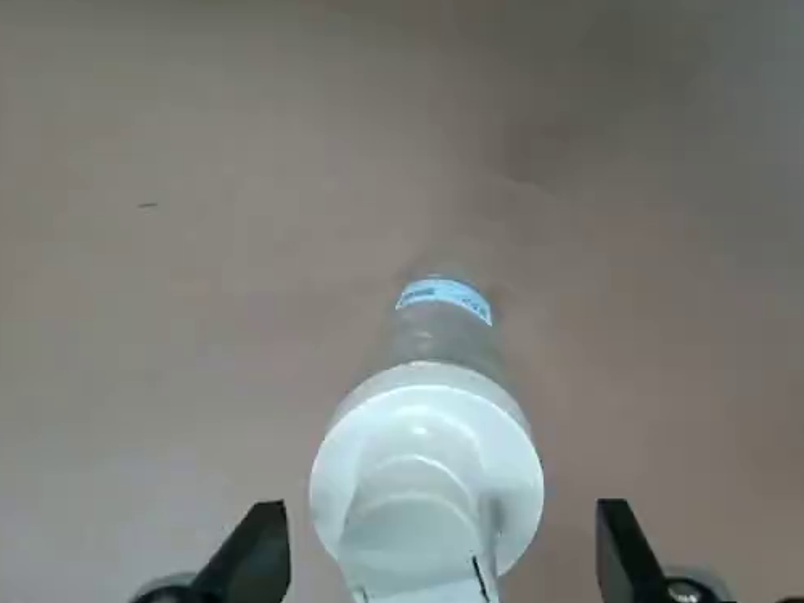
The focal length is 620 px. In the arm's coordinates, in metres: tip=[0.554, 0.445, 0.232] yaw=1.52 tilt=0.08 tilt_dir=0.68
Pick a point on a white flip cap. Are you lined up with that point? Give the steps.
White flip cap: pixel (428, 499)
Where the gripper would land: (447, 513)
Gap right in the picture ≈ -0.003 m
Gap up in the picture ≈ 0.022 m
Picture right, in the arm's axes = (cos(yaw), sin(yaw)) = (cos(1.52), sin(1.52)) = (0.051, 0.999)
Picture up, in the arm's axes = (-sin(yaw), cos(yaw)) = (-0.999, 0.051)
Move = gap right × picture right + gap up × picture up = -0.003 × (0.051, 0.999) + 0.022 × (-0.999, 0.051) = (-0.022, -0.002) m
New position = tip + move = (0.554, 0.445) + (-0.022, -0.002) = (0.532, 0.443) m
Distance to move = √((-0.022)² + (-0.002)²) = 0.022 m
Lined up (within 0.02 m)? 0.022 ≥ 0.02, so no
